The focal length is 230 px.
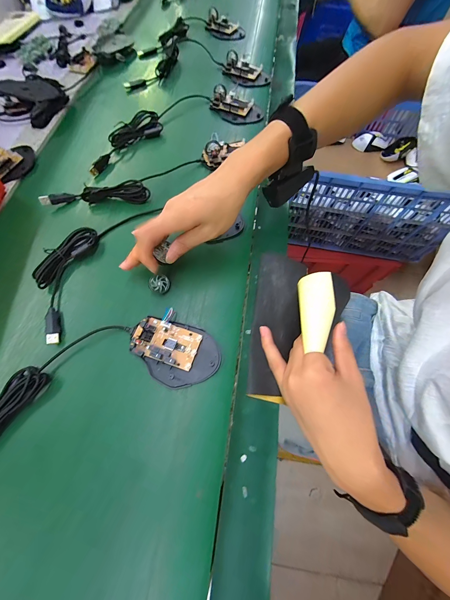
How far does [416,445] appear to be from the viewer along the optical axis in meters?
0.327

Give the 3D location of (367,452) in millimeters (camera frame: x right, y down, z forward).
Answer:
(123, 132, 202)

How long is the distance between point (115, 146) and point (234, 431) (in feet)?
1.612

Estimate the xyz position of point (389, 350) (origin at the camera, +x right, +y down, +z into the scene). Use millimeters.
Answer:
(258, 79, 365)

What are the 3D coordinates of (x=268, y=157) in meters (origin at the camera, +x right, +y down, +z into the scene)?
(0.048, -0.156, 0.257)

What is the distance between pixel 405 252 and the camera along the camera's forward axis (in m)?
0.825

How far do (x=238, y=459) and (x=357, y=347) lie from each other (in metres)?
0.267

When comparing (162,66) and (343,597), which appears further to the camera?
(343,597)

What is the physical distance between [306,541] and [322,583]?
0.108m

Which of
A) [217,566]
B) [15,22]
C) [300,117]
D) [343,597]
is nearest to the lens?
[217,566]

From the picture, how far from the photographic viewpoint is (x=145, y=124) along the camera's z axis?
16.37 inches

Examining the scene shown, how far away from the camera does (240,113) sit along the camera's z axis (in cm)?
45.3

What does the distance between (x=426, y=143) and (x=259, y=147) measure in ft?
0.578

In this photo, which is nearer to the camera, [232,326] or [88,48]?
[232,326]

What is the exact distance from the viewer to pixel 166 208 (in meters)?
0.256

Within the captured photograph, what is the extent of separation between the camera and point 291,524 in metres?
0.812

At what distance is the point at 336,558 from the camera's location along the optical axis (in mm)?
782

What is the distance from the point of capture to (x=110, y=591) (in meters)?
0.306

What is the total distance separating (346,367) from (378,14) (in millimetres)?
1023

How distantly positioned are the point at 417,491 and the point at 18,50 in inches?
41.23

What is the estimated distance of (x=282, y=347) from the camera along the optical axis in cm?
27.6

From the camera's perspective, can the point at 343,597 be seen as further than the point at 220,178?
Yes

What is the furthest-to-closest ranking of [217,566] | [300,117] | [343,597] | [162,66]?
[343,597]
[162,66]
[300,117]
[217,566]
